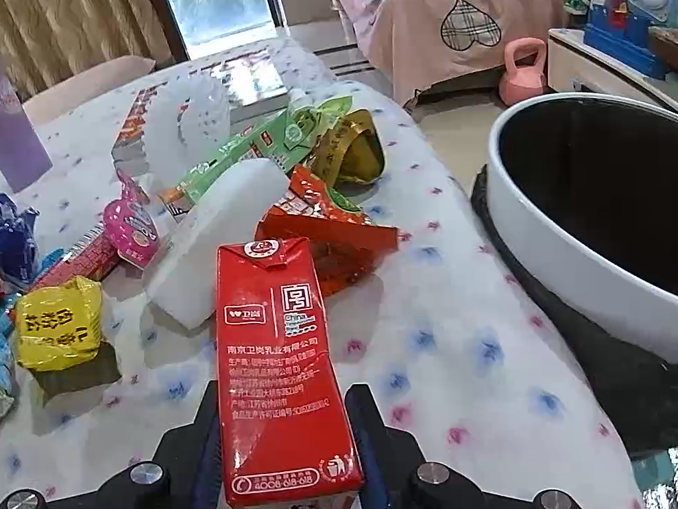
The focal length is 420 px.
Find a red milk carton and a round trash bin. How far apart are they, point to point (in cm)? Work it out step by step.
Red milk carton: at (288, 447), depth ≈ 9.0 cm
Round trash bin: at (620, 202), depth ≈ 23.0 cm
Gap in the image plane ≈ 26.0 cm
Depth gap = 23.0 − 9.0 = 14.0 cm
Distance = √(gap in the image plane² + depth gap²) = √(26.0² + 14.0²) = 29.5 cm
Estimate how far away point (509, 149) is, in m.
0.20
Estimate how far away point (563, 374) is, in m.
0.13
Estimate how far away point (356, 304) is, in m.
0.18
